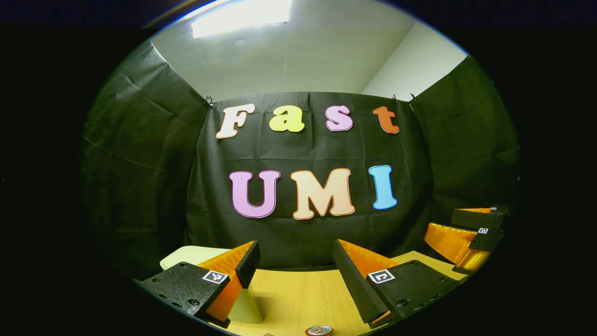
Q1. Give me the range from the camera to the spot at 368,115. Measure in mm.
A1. Looks like 856 mm.

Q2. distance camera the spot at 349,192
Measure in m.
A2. 0.746 m, roughly.

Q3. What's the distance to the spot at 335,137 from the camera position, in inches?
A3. It's about 33.4 in away.

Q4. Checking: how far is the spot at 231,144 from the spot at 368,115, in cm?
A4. It comes to 92.5 cm.

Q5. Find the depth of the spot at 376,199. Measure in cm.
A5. Around 71.7 cm.

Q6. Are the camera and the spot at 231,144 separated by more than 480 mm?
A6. Yes

